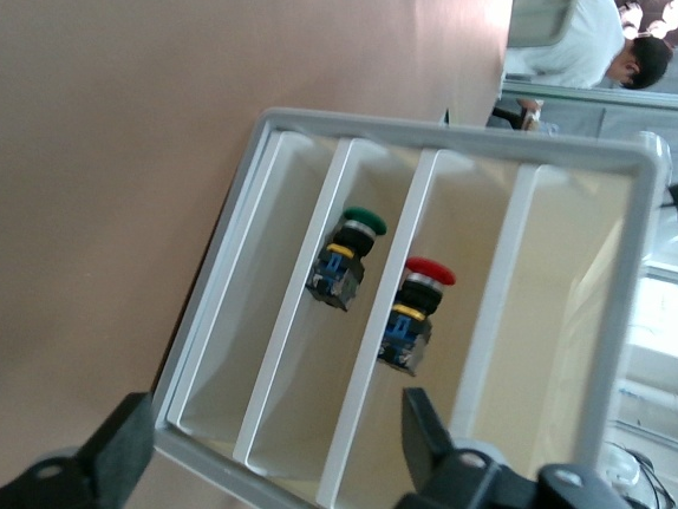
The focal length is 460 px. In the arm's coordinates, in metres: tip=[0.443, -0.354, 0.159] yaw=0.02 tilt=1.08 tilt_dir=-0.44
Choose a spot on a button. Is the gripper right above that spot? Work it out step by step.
Button: pixel (422, 301)
Where the gripper would land: (14, 276)
Gap right in the image ≈ 0.160 m
Gap up in the image ≈ -0.058 m
Image right, in the arm's axes = (cos(yaw), sin(yaw)) = (cos(0.02), sin(0.02)) = (1.000, 0.020)
Image up, in the arm's axes = (-sin(yaw), cos(yaw)) = (-0.020, 1.000)
Move = gap right × image right + gap up × image up = 0.160 × (1.000, 0.020) + (-0.058) × (-0.020, 1.000) = (0.161, -0.055) m
Goal = tip + move = (0.443, -0.354) + (0.161, -0.055) = (0.604, -0.409) m
Length of the move = √(0.161² + (-0.055)²) = 0.170 m
Lined up (within 0.02 m)? 0.170 ≥ 0.02, so no
